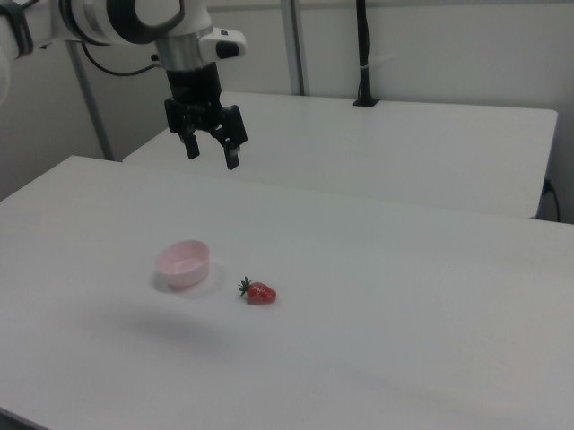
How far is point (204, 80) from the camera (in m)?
0.798
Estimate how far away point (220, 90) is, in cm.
83.3
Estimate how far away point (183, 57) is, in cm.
76.8
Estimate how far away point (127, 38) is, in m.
0.682
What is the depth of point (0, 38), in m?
0.567
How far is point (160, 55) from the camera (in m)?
0.781
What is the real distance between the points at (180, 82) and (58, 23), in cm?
17.5
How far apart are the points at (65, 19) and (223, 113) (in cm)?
24.3
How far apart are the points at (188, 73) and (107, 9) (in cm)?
16.5
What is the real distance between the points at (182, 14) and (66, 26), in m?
0.153
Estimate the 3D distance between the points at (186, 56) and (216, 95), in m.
0.079
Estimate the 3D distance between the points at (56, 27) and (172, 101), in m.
0.214
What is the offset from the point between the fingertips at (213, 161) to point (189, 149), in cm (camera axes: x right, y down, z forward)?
-4.2, -2.2, 0.9
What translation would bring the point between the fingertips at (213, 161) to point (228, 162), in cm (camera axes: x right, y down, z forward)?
2.8, 0.5, -4.0
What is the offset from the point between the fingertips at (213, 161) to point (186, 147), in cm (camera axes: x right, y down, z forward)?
-4.6, -2.5, 0.6
